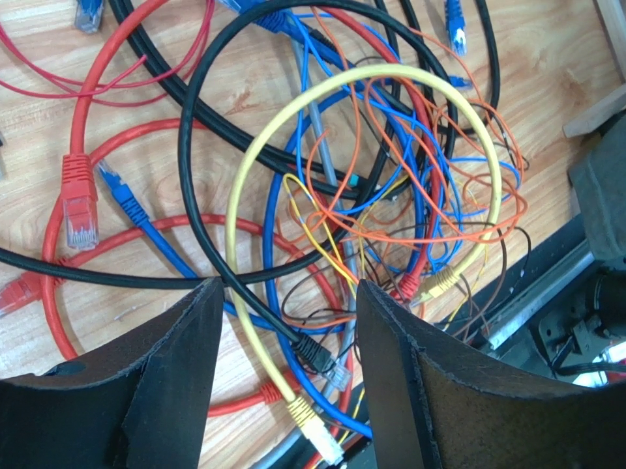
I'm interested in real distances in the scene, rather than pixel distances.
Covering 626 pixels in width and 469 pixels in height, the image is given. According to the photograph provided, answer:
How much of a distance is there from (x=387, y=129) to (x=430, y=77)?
0.062 metres

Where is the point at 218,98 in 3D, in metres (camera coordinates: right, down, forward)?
(-0.059, -0.085, 0.260)

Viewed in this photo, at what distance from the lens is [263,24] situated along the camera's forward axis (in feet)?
0.806

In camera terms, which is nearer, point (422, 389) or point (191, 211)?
point (422, 389)

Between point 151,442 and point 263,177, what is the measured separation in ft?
0.692

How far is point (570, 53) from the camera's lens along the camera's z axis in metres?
0.441

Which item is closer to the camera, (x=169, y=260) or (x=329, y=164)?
(x=169, y=260)

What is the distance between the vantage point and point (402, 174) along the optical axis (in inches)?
11.71

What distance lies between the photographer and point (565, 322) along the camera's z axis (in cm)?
38.9

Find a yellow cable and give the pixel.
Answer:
(257, 345)

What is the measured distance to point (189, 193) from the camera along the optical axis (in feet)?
0.683

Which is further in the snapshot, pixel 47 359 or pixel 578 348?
pixel 578 348

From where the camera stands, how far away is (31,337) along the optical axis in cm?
20.3

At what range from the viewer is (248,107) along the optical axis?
0.269 metres

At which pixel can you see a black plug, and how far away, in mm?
(313, 354), 236 mm

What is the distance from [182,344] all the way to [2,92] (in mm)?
196

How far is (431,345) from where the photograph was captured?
0.089 meters

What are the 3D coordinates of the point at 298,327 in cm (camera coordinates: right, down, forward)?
(-1.0, 5.9, 27.0)

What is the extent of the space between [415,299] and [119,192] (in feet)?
0.671
